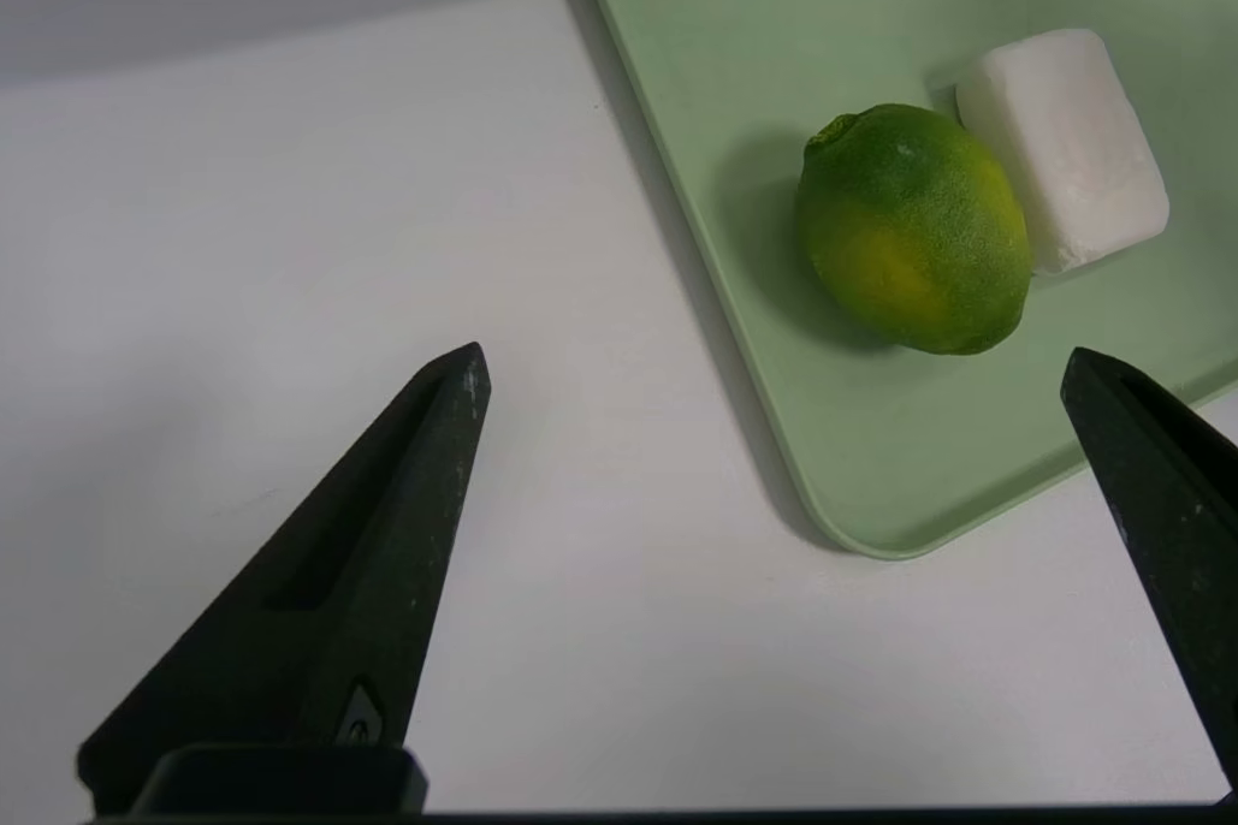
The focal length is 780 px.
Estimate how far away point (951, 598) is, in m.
0.272
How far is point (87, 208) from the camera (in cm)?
21.3
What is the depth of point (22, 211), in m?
0.208
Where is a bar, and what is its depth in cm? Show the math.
Pixel: (1062, 148)
Opposite edges: (1015, 42), (1109, 254)
Span in the image = √((1109 − 1015)² + (254 − 42)²) = 232 px
Actual span ≈ 8.5 cm
Depth = focal length × actual span ÷ span in the image = 780 × 8.5 ÷ 232 = 28.6 cm
